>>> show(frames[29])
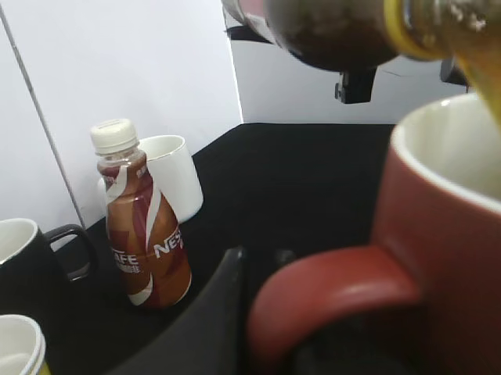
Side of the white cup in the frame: left.
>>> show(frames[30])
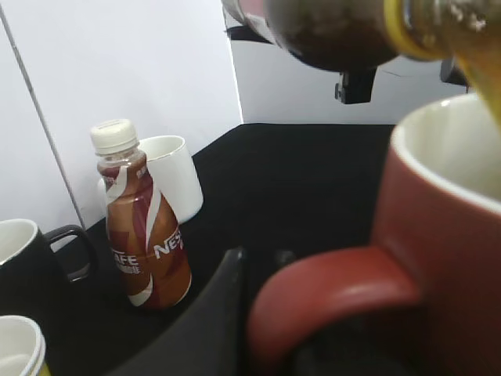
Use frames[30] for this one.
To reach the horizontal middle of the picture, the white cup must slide right.
